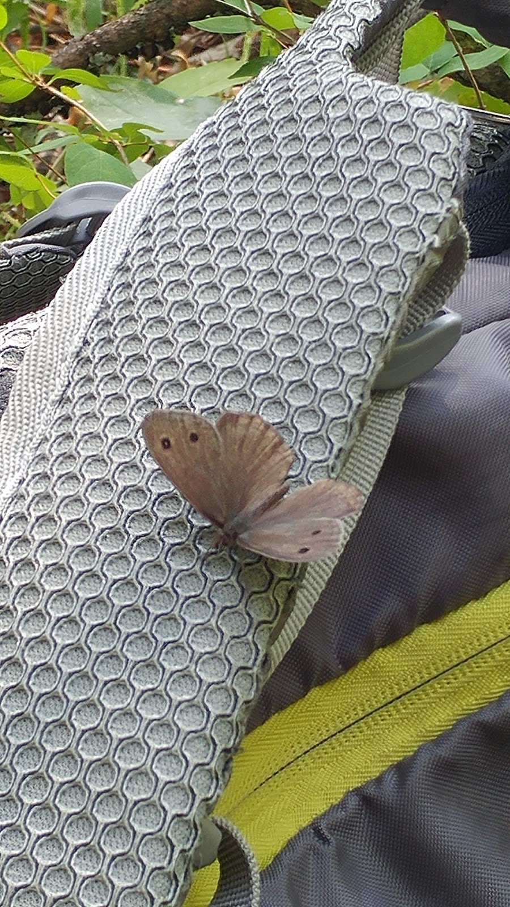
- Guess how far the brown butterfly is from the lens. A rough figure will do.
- Roughly 0.28 m.
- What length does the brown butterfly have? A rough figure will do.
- Around 0.05 m long.
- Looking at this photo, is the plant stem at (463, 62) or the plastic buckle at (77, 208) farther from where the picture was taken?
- The plant stem is farther.
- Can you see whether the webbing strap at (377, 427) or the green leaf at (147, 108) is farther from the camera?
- The green leaf is further away.
